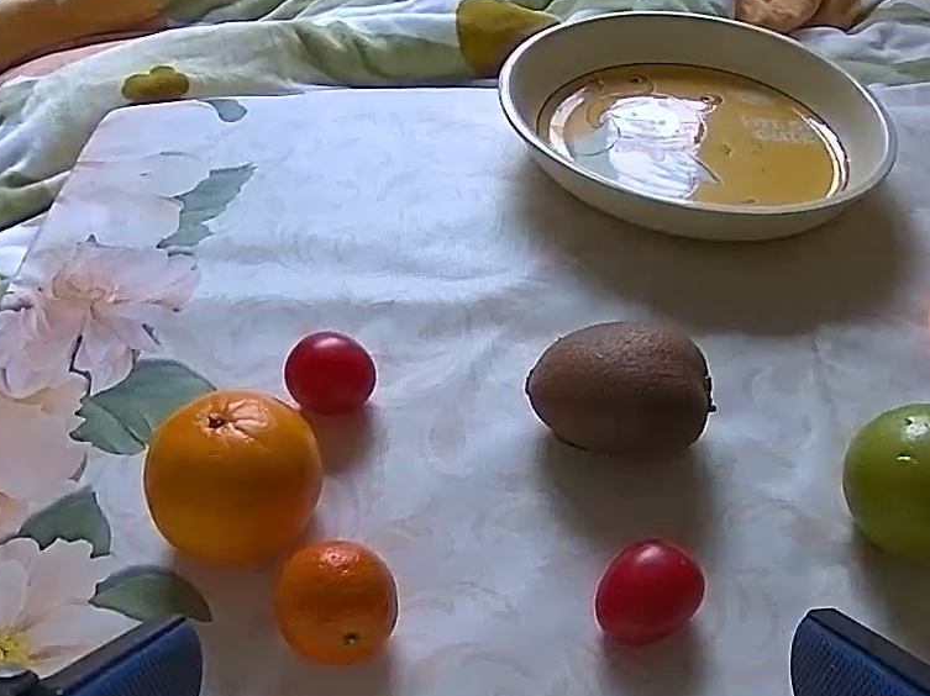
If the red cherry tomato at 650,588 drifted to the left in the image and the small orange fruit at 231,465 didn't move, would the two get closer horizontally?
A. yes B. no
=> A.
Turning the picture a quarter turn counterclockwise, is the small orange fruit at 231,465 then below or above the red cherry tomato at 650,588?
A. below B. above
=> A.
If the screen darkens row by row starting at the top, which of the small orange fruit at 231,465 or the red cherry tomato at 650,588 goes dark first?
A. the red cherry tomato B. the small orange fruit
=> B.
